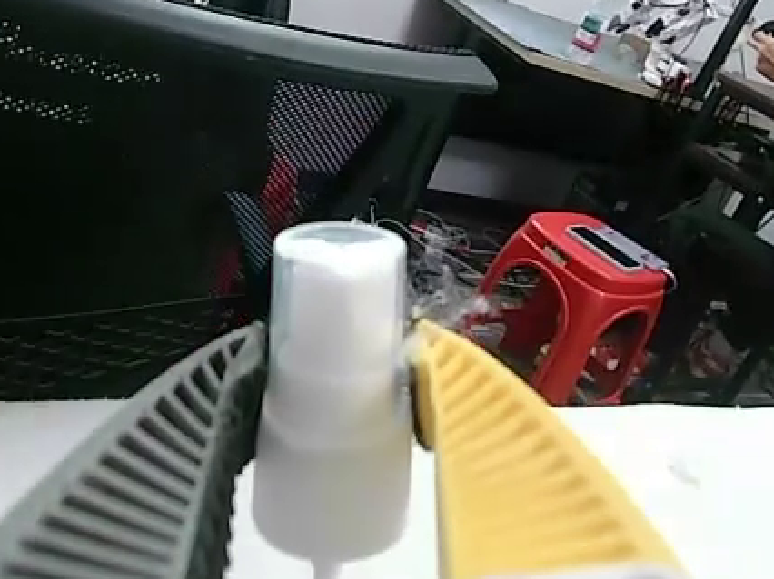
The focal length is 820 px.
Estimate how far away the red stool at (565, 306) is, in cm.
168.3
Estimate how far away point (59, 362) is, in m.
0.565
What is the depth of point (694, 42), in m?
2.114
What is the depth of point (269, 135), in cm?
47.9
